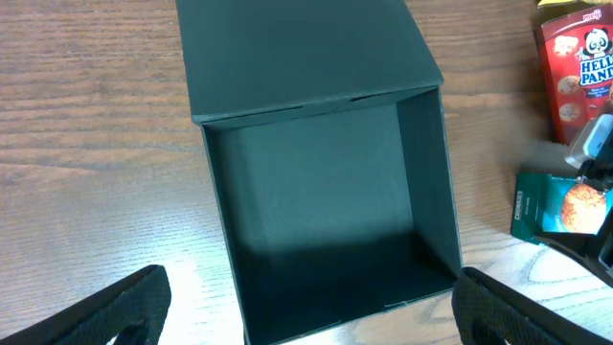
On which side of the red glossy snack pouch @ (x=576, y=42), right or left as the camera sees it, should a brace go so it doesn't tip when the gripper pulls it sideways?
Left.
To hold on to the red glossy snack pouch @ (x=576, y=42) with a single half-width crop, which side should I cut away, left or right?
Left.
